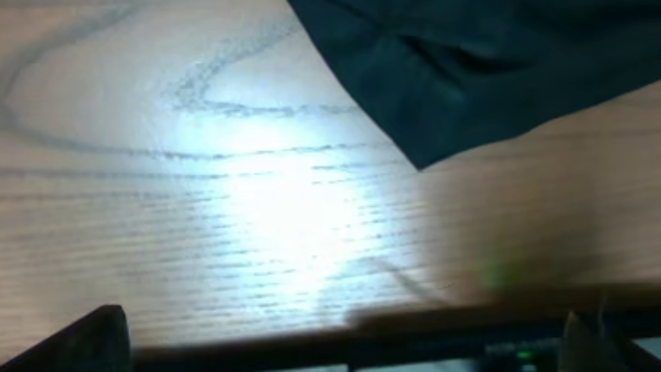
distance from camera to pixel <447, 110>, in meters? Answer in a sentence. From the lens, pixel <447, 110> is about 0.267 m away.
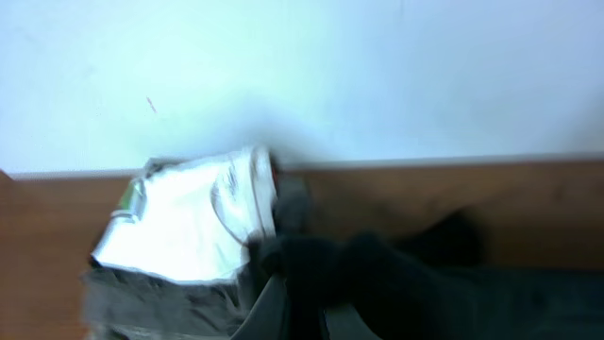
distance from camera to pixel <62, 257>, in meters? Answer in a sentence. From the lens, pixel <62, 257> is about 0.502 m away.
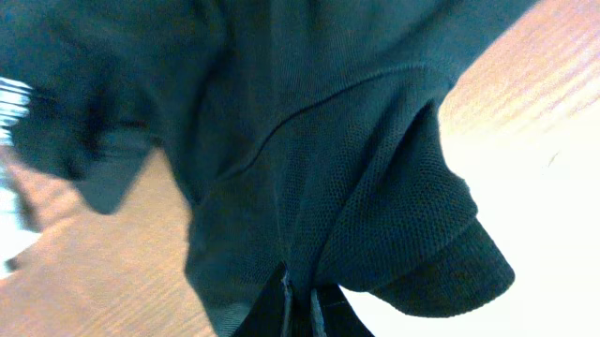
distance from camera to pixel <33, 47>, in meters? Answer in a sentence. From the lens, pixel <33, 47> is about 0.212 m away.
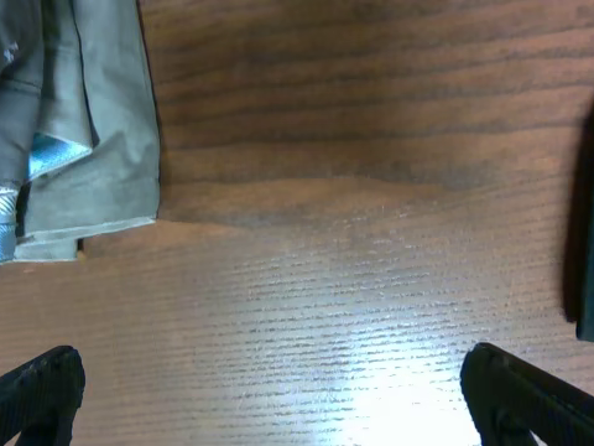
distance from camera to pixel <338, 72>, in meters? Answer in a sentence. From the lens, pixel <338, 72> is about 0.166 m away.
